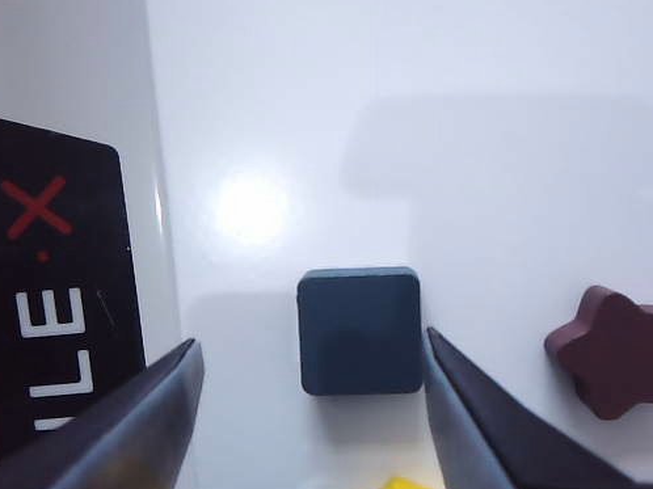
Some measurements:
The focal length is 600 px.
Viewed from the camera, which direction does the brown star block seen at <619, 345> move if it trades places with the navy-grey cube seen at <357, 312>: left or right? Return JSON.
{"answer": "left"}
Suppose the image were accidentally flipped horizontally. Would the navy-grey cube seen at <357, 312> then show up to the right or left of the brown star block seen at <619, 345>? Return JSON.
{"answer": "right"}
